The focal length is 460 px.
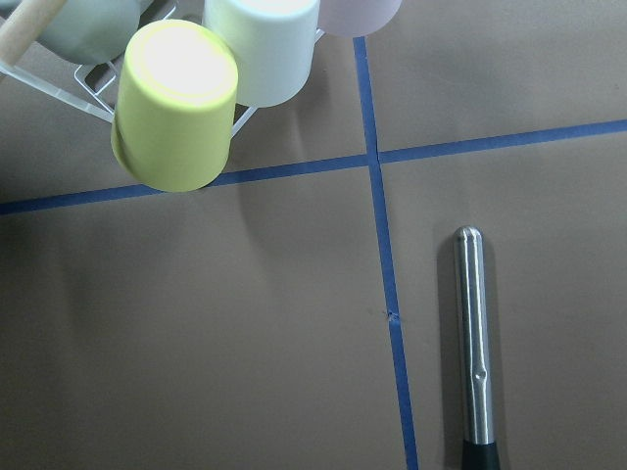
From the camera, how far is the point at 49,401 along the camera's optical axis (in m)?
0.390

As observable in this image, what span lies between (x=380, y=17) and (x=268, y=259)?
20.1 centimetres

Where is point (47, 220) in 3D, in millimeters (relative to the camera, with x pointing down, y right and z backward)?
(-14, -226, -386)

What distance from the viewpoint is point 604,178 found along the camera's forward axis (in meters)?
0.374

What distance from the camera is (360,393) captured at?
0.383 meters

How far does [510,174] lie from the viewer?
376mm

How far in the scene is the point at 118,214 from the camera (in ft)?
1.262

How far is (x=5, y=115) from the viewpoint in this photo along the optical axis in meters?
0.385

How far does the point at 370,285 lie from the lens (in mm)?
381

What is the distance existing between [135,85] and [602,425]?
430 mm

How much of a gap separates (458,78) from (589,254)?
0.180 m

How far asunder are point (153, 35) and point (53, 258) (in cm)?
24.4

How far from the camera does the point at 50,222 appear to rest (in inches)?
15.21

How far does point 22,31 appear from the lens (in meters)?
0.215

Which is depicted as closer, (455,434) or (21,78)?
(21,78)

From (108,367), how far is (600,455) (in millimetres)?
421

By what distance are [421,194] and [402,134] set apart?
52 millimetres

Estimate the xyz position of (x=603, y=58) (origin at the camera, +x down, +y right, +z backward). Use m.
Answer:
(-0.147, 0.238, -0.371)

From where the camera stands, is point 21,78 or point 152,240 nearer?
point 21,78

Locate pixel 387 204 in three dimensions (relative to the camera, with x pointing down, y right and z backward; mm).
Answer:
(-28, 61, -379)
